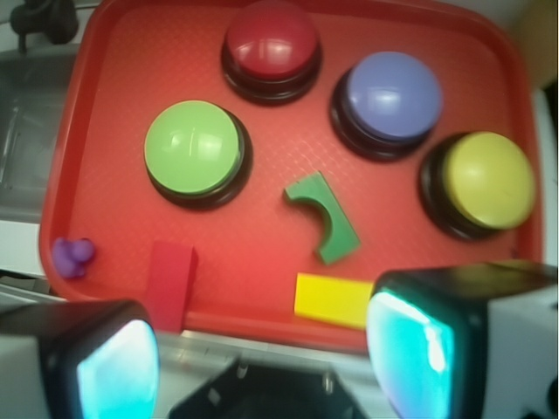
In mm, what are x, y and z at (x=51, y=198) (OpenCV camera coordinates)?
(-180, -13, 231)

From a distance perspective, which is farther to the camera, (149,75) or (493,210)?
(149,75)

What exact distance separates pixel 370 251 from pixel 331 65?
0.166 m

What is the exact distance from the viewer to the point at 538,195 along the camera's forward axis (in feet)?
0.715

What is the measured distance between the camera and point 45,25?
247mm

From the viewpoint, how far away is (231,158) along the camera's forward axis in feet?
0.681

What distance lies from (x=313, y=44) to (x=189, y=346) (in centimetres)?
26.1

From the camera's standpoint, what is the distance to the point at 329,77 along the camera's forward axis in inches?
9.86

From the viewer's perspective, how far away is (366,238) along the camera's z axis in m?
0.230

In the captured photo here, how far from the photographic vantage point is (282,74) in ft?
0.735

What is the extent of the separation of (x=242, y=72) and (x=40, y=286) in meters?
0.254

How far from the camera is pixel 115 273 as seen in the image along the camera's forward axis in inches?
9.18

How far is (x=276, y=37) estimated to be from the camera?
219 millimetres

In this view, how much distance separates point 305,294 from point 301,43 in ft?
0.645

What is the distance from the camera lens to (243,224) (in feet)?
0.768

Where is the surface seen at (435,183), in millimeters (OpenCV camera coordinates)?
(130, -23, 215)

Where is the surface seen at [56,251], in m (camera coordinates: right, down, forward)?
(-0.169, 0.031, 0.223)

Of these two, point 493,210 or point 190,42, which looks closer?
point 493,210

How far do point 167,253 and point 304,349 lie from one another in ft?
0.424

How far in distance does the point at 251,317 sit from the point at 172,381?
8.4 cm
